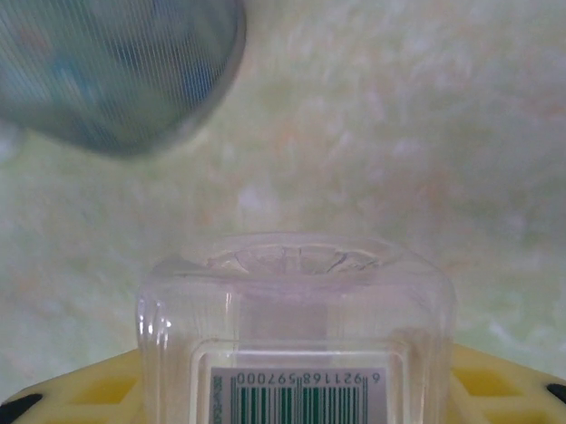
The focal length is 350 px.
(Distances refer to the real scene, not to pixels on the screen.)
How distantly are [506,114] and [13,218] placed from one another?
460mm

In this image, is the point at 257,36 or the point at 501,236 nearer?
the point at 501,236

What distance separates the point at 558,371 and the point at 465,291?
0.187 ft

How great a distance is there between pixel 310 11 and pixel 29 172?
0.336 meters

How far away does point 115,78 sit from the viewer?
230mm

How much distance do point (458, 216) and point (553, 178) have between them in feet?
0.183

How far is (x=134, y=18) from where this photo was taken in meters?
0.210

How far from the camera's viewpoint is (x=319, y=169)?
0.845 feet

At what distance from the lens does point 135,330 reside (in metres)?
0.283

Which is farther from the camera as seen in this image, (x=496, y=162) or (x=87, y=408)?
(x=496, y=162)

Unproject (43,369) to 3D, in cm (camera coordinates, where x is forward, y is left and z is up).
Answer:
(30.9, 21.2, -13.9)

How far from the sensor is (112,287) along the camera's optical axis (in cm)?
30.3

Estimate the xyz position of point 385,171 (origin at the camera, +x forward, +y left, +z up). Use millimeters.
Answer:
(239, -70, 27)

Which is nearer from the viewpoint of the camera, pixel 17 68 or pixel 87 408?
pixel 87 408

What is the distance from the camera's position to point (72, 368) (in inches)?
11.71

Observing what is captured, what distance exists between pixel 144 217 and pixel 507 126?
0.924 feet

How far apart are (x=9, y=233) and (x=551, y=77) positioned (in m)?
0.492

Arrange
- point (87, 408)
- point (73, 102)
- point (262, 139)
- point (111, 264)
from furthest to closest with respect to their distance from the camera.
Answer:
point (111, 264)
point (262, 139)
point (73, 102)
point (87, 408)

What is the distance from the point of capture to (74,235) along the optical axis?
335mm

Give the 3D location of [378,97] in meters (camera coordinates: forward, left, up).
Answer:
(0.254, -0.069, 0.083)

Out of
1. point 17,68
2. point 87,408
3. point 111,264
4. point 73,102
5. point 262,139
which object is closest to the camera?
point 87,408

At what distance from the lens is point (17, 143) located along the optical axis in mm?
397

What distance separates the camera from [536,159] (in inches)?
8.17
